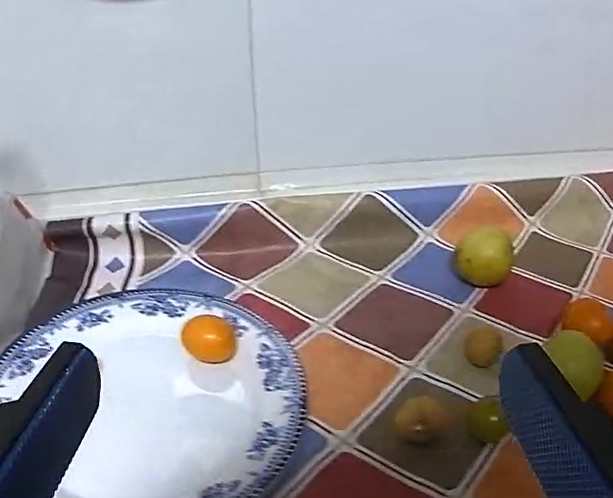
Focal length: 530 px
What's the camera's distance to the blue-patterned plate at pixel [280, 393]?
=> Around 314 millimeters.
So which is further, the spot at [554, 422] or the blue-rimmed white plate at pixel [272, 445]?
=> The blue-rimmed white plate at pixel [272, 445].
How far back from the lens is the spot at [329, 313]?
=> Around 393 millimeters.
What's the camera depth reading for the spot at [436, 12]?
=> Around 407 millimeters.
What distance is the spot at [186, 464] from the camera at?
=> It's about 275 millimeters away.
